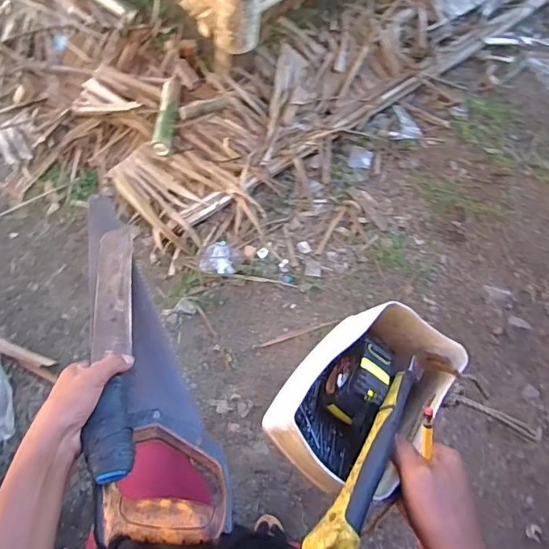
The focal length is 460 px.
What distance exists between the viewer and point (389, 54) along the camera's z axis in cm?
199.3

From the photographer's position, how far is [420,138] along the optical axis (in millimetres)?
1956

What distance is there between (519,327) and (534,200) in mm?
565

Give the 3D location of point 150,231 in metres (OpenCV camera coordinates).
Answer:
(-0.456, -0.159, 1.669)

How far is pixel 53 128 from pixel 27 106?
16.0 cm

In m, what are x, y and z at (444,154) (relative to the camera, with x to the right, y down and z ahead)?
(0.694, -0.495, 1.935)

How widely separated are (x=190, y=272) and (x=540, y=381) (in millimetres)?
1233

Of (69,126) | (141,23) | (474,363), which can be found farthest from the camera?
(141,23)

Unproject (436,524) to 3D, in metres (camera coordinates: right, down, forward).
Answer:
(0.128, 0.198, 0.393)

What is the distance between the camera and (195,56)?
6.357ft

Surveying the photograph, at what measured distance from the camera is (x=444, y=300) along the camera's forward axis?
1.667 m

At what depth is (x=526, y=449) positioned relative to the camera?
151.0 centimetres

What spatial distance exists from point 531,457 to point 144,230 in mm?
1453

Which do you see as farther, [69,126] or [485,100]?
[485,100]

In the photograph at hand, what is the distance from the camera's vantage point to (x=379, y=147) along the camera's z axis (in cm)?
190.9

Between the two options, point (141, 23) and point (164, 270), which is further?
point (141, 23)

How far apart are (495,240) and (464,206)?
0.170m

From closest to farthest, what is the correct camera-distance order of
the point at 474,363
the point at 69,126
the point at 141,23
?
the point at 474,363
the point at 69,126
the point at 141,23

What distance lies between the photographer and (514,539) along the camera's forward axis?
1.397 meters

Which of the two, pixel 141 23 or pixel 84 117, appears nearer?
pixel 84 117

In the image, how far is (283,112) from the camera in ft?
6.040

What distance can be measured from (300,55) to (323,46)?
0.146 m

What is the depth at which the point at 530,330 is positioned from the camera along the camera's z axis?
5.409ft
